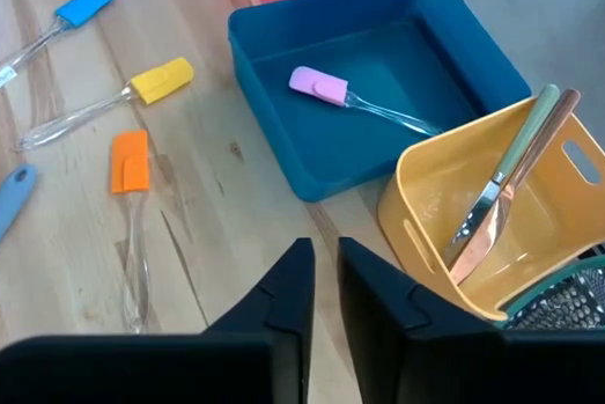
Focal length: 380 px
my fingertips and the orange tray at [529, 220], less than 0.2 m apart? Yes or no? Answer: no
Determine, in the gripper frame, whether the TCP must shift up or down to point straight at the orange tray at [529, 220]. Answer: down
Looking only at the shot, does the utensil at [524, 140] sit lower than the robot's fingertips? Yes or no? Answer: no
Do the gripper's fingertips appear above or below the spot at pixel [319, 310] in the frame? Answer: above
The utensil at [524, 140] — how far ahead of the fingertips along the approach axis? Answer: approximately 23.5 cm
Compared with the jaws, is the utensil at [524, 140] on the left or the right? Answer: right
